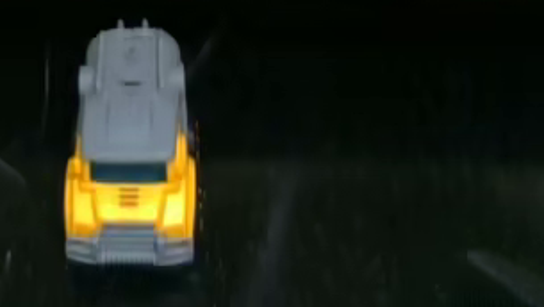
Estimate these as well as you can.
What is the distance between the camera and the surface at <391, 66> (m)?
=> That's 0.384 meters.
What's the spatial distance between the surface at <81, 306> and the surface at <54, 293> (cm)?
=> Estimated: 1.4 centimeters.
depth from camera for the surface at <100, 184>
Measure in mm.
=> Close to 234 millimeters.
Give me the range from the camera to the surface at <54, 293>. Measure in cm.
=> That's 25.1 centimeters.
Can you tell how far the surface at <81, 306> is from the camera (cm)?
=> Roughly 25.0 centimeters.
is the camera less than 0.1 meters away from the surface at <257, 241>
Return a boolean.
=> False
